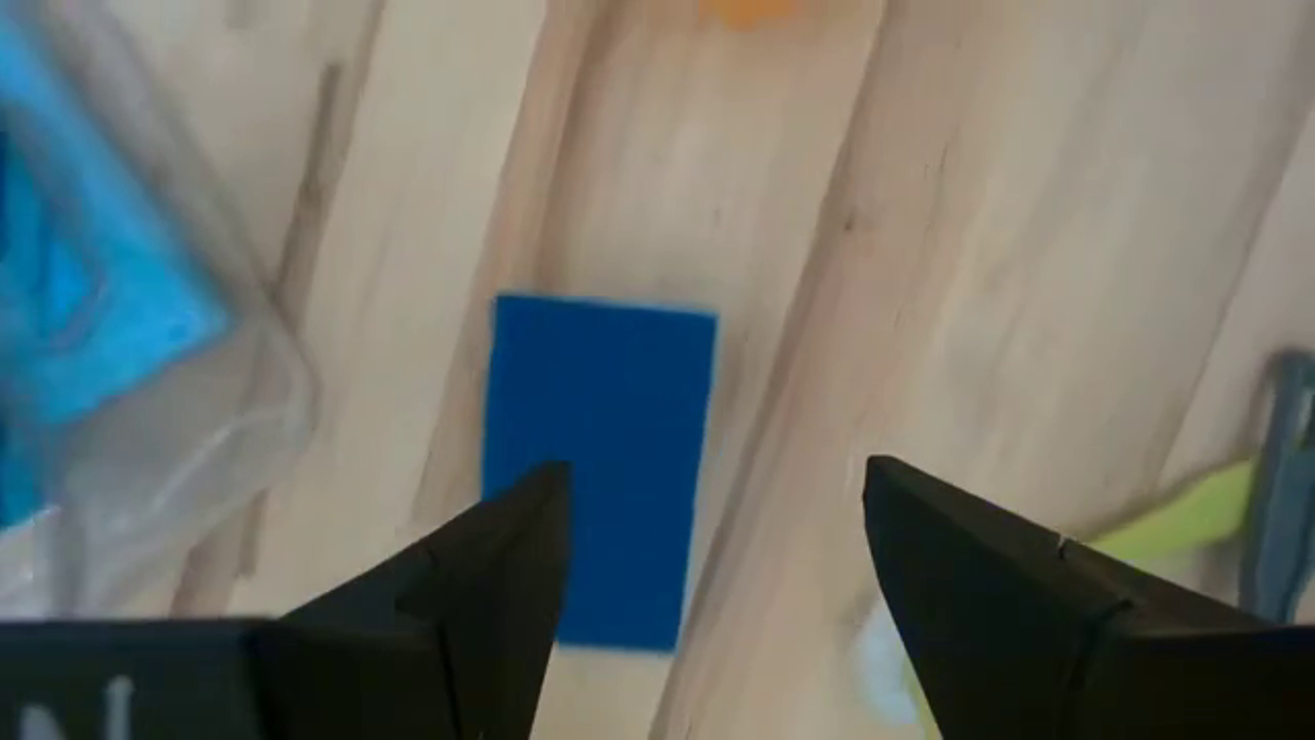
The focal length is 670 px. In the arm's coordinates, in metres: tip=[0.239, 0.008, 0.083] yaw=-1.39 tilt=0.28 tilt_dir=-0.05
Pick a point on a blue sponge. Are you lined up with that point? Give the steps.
Blue sponge: at (600, 368)
Where the gripper would land: (680, 420)
Error right in the picture ~ -0.023 m
Error up in the picture ~ 0.015 m
Picture right, in the arm's axes = (cos(yaw), sin(yaw)) = (cos(-1.39), sin(-1.39)) = (0.180, -0.984)
Picture up, in the arm's axes = (-sin(yaw), cos(yaw)) = (0.984, 0.180)
Move = error right * picture right + error up * picture up = -0.023 * (0.180, -0.984) + 0.015 * (0.984, 0.180) = (0.011, 0.025) m
Goal = tip + move = (0.239, 0.008) + (0.011, 0.025) = (0.250, 0.033) m
Distance to move = sqrt(0.011**2 + 0.025**2) = 0.027 m
Lined up (within 0.02 m)? 0.027 >= 0.02, so no
